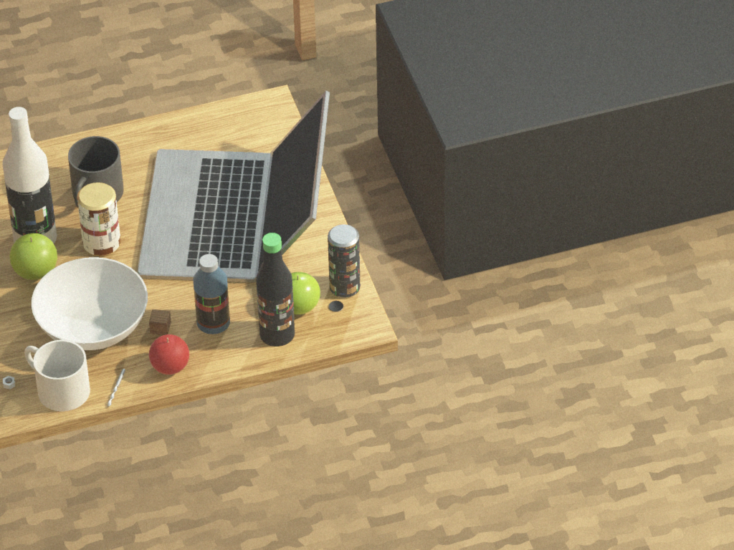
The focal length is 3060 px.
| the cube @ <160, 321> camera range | 5.2m |
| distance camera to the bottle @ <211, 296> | 5.1m |
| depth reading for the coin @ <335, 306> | 5.2m |
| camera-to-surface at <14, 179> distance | 5.2m |
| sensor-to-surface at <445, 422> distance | 6.2m |
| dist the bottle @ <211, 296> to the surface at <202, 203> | 0.3m |
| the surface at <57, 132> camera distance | 6.7m |
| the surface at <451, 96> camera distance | 6.2m |
